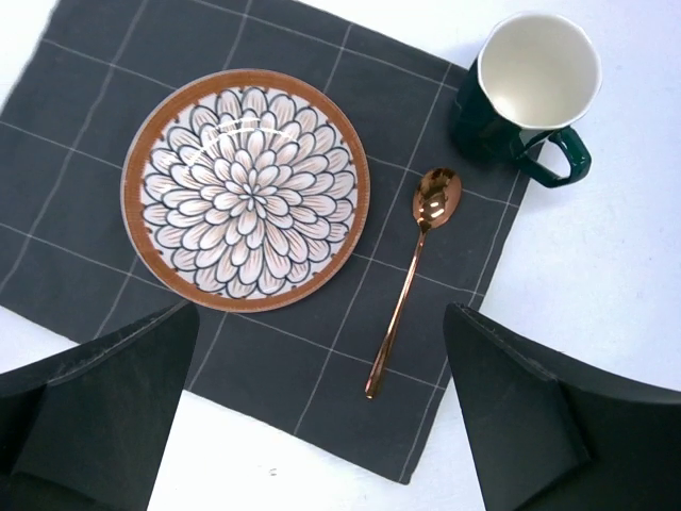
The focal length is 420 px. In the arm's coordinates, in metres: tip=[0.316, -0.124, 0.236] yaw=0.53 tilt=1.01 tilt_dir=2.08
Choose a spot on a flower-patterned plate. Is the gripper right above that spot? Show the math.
Flower-patterned plate: pixel (245, 190)
Where the gripper would land: (324, 313)
Gap right in the picture ~ -0.071 m
Gap up in the picture ~ 0.109 m
Picture right, in the arm's axes = (cos(yaw), sin(yaw)) = (cos(0.53), sin(0.53)) = (0.863, 0.506)
Picture up, in the arm's axes = (-sin(yaw), cos(yaw)) = (-0.506, 0.863)
Move = gap right * picture right + gap up * picture up = -0.071 * (0.863, 0.506) + 0.109 * (-0.506, 0.863) = (-0.116, 0.058) m
New position = tip + move = (0.316, -0.124) + (-0.116, 0.058) = (0.200, -0.066) m
Distance to move = sqrt((-0.116)**2 + 0.058**2) = 0.130 m
Lined up (within 0.02 m)? 0.130 >= 0.02, so no
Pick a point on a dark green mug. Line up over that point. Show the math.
Dark green mug: pixel (528, 91)
Where the gripper would land: (324, 313)
Gap right in the picture ~ 0.140 m
Gap up in the picture ~ 0.151 m
Picture right, in the arm's axes = (cos(yaw), sin(yaw)) = (cos(0.53), sin(0.53)) = (0.863, 0.506)
Picture up, in the arm's axes = (-sin(yaw), cos(yaw)) = (-0.506, 0.863)
Move = gap right * picture right + gap up * picture up = 0.140 * (0.863, 0.506) + 0.151 * (-0.506, 0.863) = (0.044, 0.201) m
New position = tip + move = (0.316, -0.124) + (0.044, 0.201) = (0.360, 0.077) m
Distance to move = sqrt(0.044**2 + 0.201**2) = 0.206 m
Lined up already (within 0.02 m)? 0.206 >= 0.02, so no
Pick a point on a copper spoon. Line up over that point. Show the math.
Copper spoon: pixel (410, 277)
Where the gripper would land: (324, 313)
Gap right in the picture ~ 0.075 m
Gap up in the picture ~ 0.031 m
Picture right, in the arm's axes = (cos(yaw), sin(yaw)) = (cos(0.53), sin(0.53)) = (0.863, 0.506)
Picture up, in the arm's axes = (-sin(yaw), cos(yaw)) = (-0.506, 0.863)
Move = gap right * picture right + gap up * picture up = 0.075 * (0.863, 0.506) + 0.031 * (-0.506, 0.863) = (0.049, 0.065) m
New position = tip + move = (0.316, -0.124) + (0.049, 0.065) = (0.365, -0.059) m
Distance to move = sqrt(0.049**2 + 0.065**2) = 0.081 m
Lined up already (within 0.02 m)? 0.081 >= 0.02, so no
